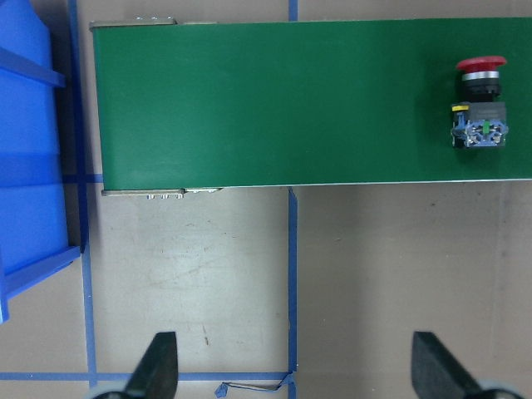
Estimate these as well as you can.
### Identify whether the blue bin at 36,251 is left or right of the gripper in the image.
It's left for the blue bin at 36,251.

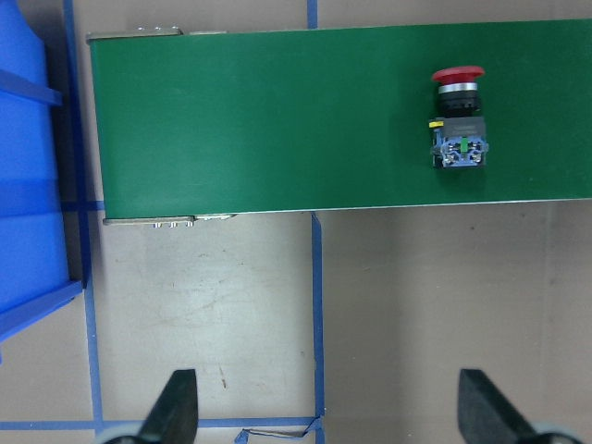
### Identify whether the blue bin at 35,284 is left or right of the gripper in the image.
It's left for the blue bin at 35,284.

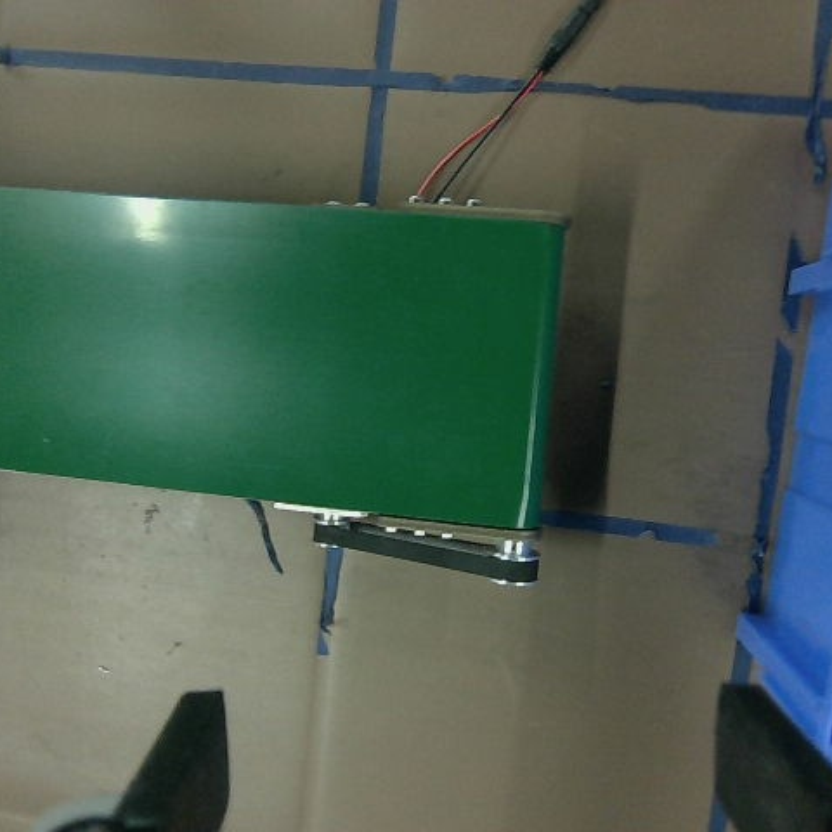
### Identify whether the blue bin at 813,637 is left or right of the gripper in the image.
It's right for the blue bin at 813,637.

